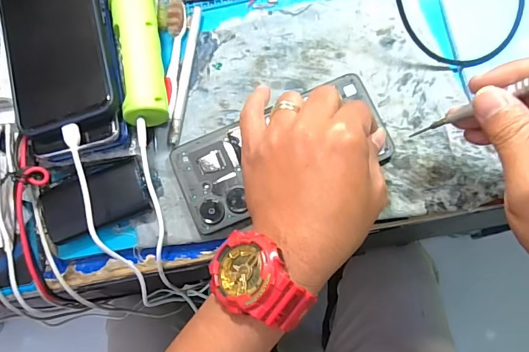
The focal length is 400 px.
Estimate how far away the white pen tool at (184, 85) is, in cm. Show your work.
Edges: (198, 6), (171, 147)
Real size across the line of sight ~ 12.3 cm
Size in pixels = sqrt((198 - 171)**2 + (147 - 6)**2) = 144 px
Depth = focal length * real size / size in pixels = 400 * 12.3 / 144 = 34.2 cm
